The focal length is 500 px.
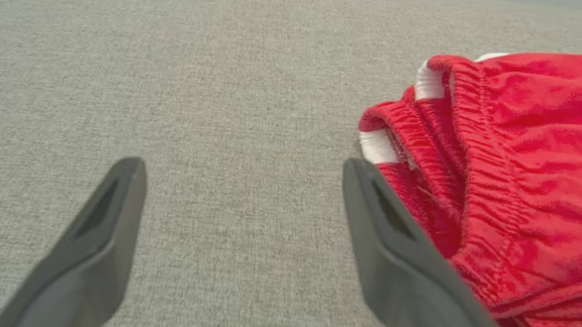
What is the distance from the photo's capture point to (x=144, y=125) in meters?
0.23

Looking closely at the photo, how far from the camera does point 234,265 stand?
7.04 inches

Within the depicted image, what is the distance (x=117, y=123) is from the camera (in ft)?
0.74

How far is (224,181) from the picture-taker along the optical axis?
20.7cm

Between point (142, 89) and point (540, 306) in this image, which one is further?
point (142, 89)

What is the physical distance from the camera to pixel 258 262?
18.1 centimetres

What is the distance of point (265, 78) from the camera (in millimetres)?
265

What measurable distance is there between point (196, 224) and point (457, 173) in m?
0.10

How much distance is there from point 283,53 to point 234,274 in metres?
0.15

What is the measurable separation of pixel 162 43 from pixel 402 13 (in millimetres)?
170

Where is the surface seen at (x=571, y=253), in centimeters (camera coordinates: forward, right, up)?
(15.5, 8.2, -2.6)

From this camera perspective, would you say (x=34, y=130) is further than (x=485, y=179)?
Yes

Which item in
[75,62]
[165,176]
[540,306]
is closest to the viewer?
[540,306]

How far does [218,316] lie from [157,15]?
21.6 cm

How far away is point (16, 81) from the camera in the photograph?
242 millimetres

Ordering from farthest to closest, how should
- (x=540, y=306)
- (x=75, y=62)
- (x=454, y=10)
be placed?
(x=454, y=10) → (x=75, y=62) → (x=540, y=306)

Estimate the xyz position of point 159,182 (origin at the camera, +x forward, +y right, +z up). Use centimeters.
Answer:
(20.2, -5.4, -0.8)

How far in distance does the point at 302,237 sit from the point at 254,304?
0.03 metres

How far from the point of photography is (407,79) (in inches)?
11.03

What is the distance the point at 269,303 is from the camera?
171mm

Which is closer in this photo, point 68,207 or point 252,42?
point 68,207

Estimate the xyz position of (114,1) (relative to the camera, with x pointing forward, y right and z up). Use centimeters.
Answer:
(32.2, -11.9, 11.1)

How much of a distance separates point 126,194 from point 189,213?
101 mm
